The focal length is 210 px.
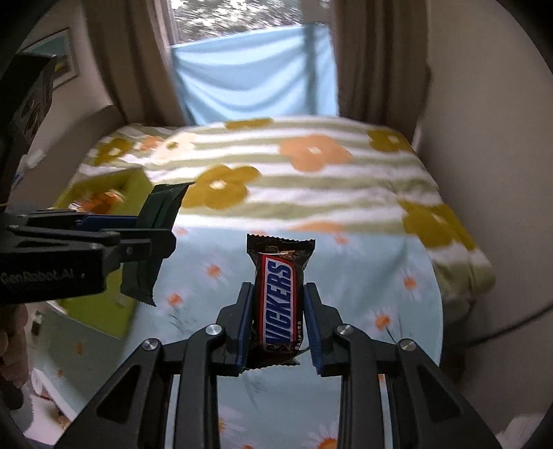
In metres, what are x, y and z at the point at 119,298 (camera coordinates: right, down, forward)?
(-0.221, 0.088, 0.229)

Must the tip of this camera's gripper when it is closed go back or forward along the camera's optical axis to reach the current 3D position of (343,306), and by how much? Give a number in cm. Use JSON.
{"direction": "forward", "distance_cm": 11.9}

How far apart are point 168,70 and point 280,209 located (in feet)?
4.18

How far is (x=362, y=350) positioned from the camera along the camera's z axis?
0.06 metres

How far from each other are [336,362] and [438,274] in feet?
1.55

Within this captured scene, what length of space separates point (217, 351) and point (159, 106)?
167.7 centimetres

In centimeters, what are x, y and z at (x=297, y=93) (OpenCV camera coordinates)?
(13.6, -91.5, 113.7)

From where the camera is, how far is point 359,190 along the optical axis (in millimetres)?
649

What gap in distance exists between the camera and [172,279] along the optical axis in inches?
11.58

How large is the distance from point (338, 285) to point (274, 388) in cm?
15.4

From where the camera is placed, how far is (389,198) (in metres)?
0.59

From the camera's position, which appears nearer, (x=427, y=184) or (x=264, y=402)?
(x=264, y=402)

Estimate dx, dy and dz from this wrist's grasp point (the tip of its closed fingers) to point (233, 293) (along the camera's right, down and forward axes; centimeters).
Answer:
(-5.8, 4.1, 14.5)

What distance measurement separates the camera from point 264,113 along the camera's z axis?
127.3 centimetres

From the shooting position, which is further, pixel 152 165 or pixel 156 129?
pixel 156 129

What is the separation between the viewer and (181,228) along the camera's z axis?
38.0 centimetres

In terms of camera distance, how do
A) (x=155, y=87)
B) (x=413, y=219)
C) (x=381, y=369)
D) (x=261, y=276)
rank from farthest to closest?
(x=155, y=87) > (x=413, y=219) > (x=261, y=276) > (x=381, y=369)

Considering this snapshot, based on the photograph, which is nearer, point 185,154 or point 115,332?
point 115,332

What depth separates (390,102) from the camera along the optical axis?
904 mm

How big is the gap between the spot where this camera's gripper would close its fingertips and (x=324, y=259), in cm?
18.1

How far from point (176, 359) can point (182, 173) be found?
89.7 centimetres

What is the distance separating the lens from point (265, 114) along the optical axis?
1.28 metres

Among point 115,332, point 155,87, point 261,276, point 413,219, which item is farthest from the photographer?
point 155,87

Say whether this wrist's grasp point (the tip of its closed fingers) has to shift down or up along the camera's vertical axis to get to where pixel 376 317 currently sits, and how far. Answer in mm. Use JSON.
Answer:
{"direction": "down", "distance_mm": 66}

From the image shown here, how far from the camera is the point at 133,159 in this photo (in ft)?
3.08

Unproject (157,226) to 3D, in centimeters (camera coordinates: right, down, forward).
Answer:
(-8.0, -0.6, 12.7)

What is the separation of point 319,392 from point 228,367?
0.19 meters
